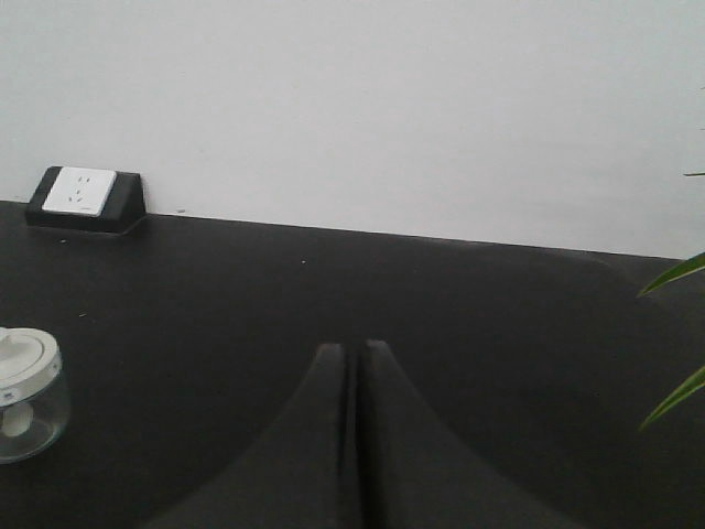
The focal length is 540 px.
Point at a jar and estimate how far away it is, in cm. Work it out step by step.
Pixel: (35, 408)
Edge pixels: (35, 330), (35, 453)
Apparent span = 453 - 330 = 123 px
Physical span ≈ 9.6 cm
Depth = focal length × physical span / apparent span = 540 × 9.6 / 123 = 42.1 cm
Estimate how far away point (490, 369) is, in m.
0.571
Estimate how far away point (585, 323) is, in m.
0.669
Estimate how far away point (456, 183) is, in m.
0.834
